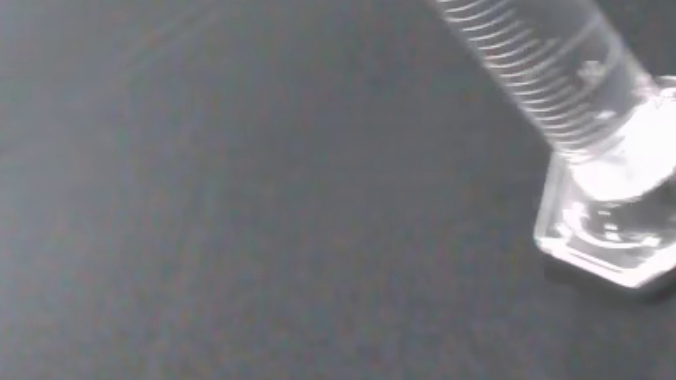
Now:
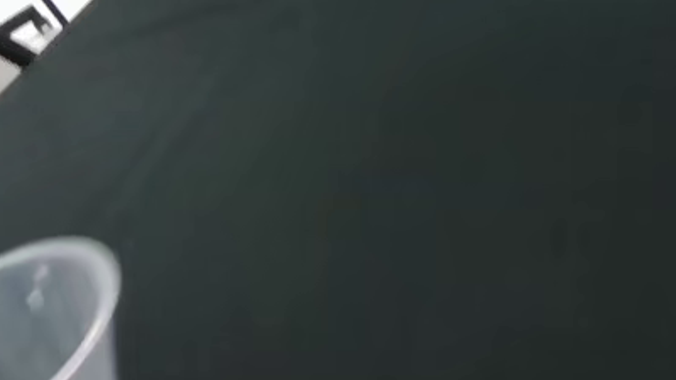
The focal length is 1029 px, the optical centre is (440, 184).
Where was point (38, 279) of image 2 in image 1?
out of view
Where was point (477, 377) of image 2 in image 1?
out of view
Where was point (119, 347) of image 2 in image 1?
out of view
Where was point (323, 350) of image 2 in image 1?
out of view
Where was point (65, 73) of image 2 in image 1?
out of view
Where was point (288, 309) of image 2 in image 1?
out of view
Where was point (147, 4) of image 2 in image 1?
out of view
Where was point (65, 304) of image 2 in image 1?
out of view
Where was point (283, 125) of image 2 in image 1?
out of view
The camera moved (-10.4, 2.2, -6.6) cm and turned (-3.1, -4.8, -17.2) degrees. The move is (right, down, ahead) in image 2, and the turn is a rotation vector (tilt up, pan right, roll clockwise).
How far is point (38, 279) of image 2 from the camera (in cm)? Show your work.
Same point in image 1: out of view, so can't triangulate
Depth by eye ≈ 23.5 cm
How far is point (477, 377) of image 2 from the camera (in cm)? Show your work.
Same point in image 1: out of view, so can't triangulate
Depth by eye ≈ 33.5 cm
